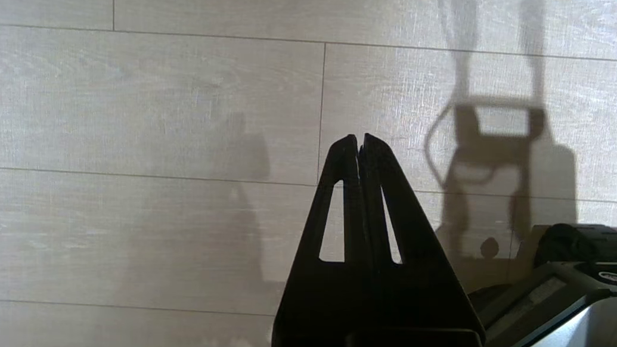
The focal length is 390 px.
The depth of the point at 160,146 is 54.8 cm.
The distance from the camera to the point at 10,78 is 54.5 cm.
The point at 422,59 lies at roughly 51.2 cm from the camera.
